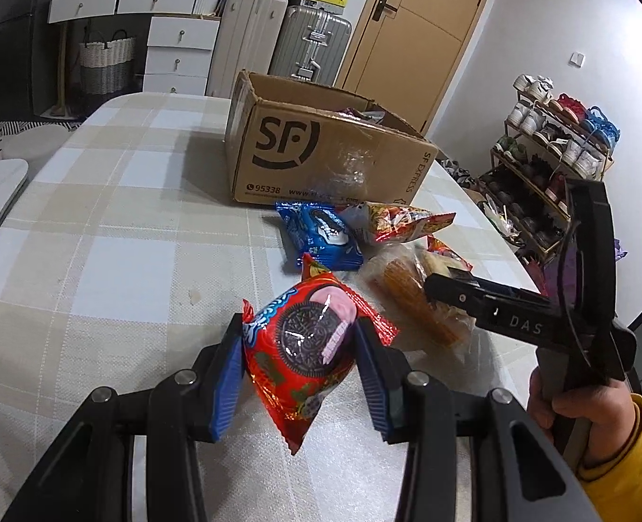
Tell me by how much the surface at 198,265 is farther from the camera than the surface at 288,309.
about 9.7 cm
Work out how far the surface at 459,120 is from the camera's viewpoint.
about 210.9 cm
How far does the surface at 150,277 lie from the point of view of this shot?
about 19.0 cm
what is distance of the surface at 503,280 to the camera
about 36.5 cm
